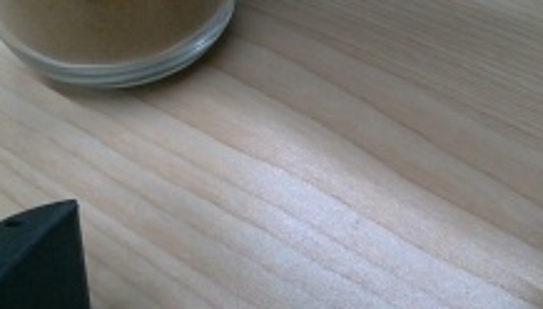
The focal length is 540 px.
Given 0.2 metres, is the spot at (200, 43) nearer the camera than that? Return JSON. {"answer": true}
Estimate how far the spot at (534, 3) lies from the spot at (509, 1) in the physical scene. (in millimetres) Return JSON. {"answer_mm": 8}
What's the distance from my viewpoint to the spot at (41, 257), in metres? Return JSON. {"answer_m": 0.073}
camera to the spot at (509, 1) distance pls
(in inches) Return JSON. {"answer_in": 7.0}
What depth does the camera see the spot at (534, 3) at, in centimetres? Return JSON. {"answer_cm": 17.7}
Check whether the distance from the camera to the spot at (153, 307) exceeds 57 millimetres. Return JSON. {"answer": true}
